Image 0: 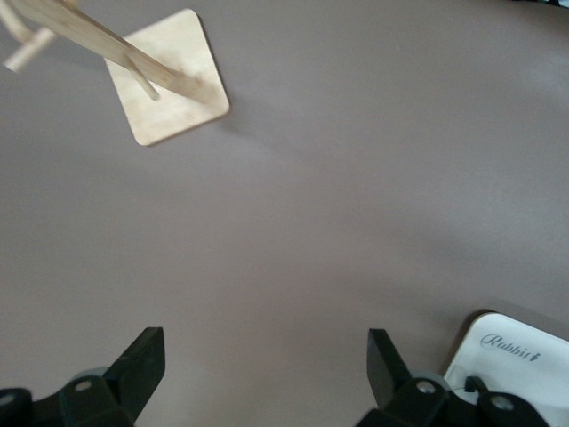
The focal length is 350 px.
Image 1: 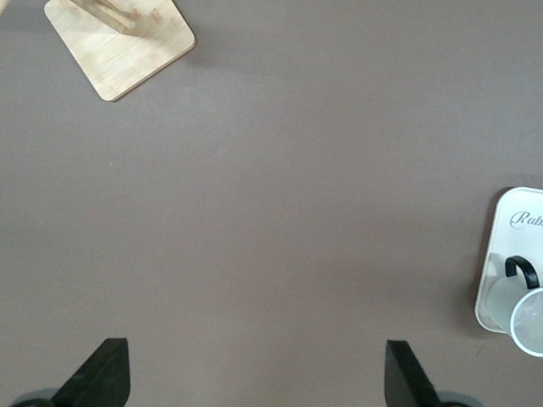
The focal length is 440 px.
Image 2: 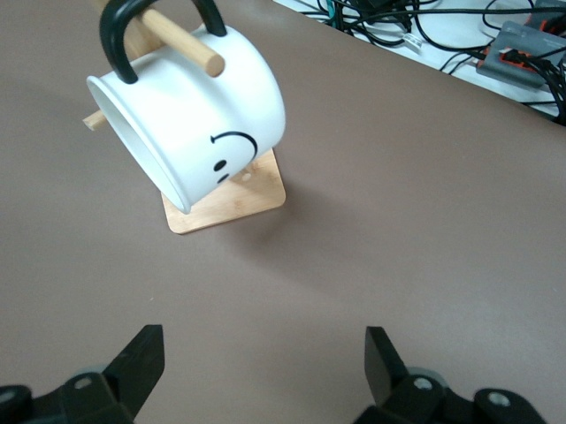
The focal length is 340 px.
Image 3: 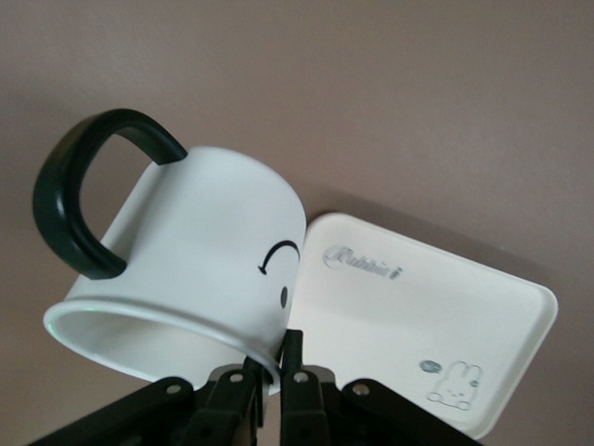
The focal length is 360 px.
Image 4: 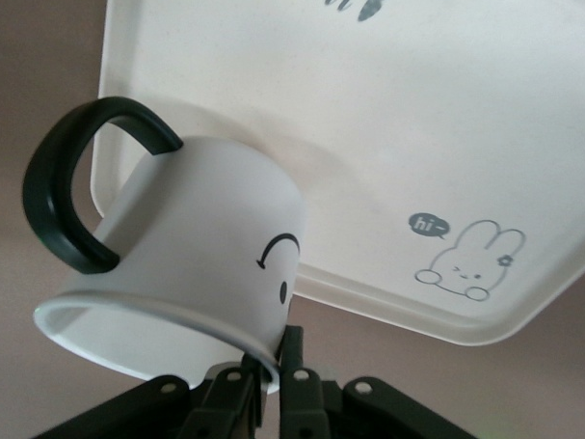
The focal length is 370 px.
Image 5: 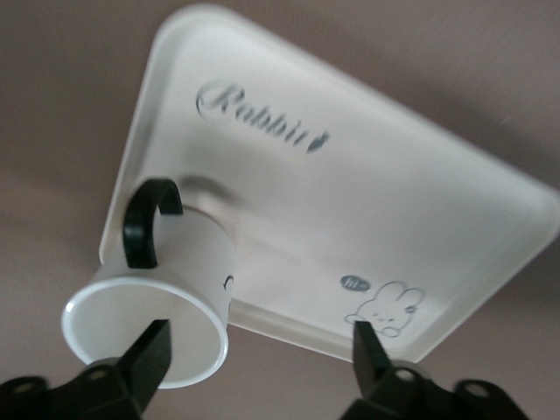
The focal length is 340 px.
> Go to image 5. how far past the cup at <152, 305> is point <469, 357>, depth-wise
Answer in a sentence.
Point <469, 357> is 9.8 centimetres farther back.
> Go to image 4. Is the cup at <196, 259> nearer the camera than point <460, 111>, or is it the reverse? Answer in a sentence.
That would be the cup at <196, 259>.
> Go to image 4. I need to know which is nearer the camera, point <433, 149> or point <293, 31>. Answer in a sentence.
It's point <293, 31>.
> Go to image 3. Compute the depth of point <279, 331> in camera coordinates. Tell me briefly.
14.2 centimetres.
